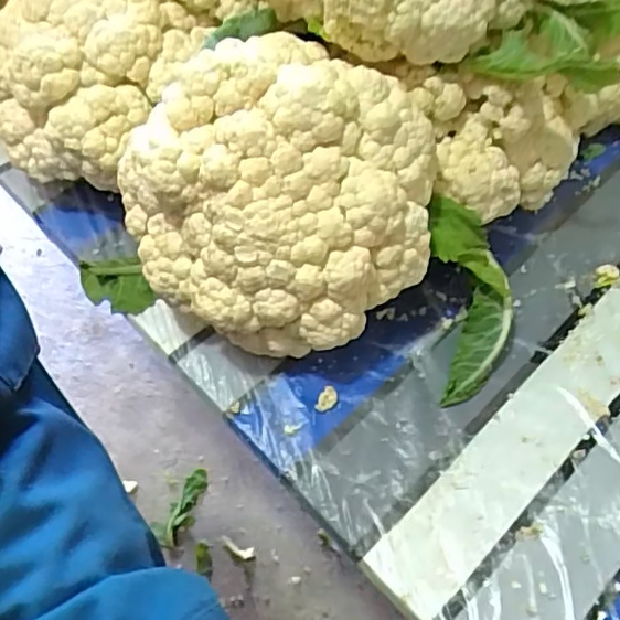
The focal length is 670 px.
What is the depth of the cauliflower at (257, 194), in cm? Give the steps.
Opposite edges: (275, 32), (275, 357)
Physical size ≈ 18.8 cm
Size in the image = 357 - 32 = 325 px
Distance from the camera = focal length × physical size / size in the image = 670 × 18.8 / 325 = 38.8 cm
